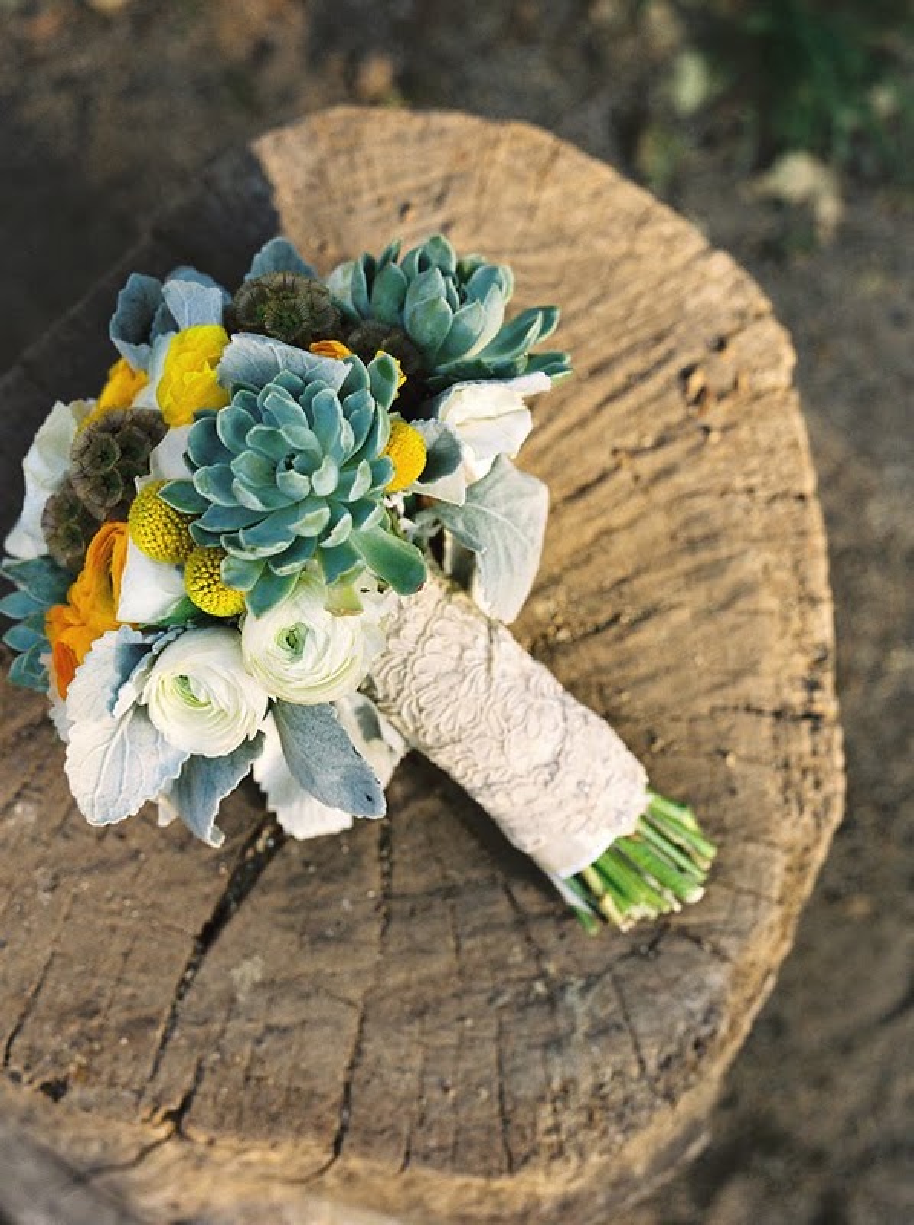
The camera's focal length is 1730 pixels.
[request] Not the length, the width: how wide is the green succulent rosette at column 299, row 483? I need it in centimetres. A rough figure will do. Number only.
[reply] 10
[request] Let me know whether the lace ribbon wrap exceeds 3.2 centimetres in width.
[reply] yep
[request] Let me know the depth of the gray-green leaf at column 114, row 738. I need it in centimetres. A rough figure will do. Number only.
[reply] 69
